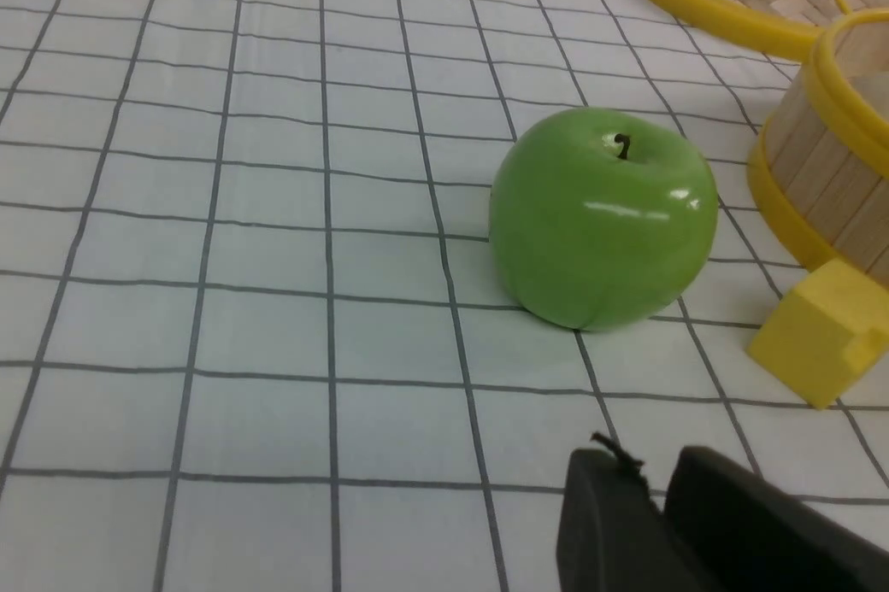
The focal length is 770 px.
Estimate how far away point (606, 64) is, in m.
0.457
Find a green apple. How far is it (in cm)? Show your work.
Location: (602, 193)
Edges: (493, 184), (705, 260)
Span in pixels = √((705 - 493)² + (260 - 184)²) = 225 px
True span ≈ 7.6 cm
Depth = focal length × true span / span in pixels = 770 × 7.6 / 225 = 26.0 cm
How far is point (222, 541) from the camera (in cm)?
21.6
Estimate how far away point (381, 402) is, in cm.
25.8
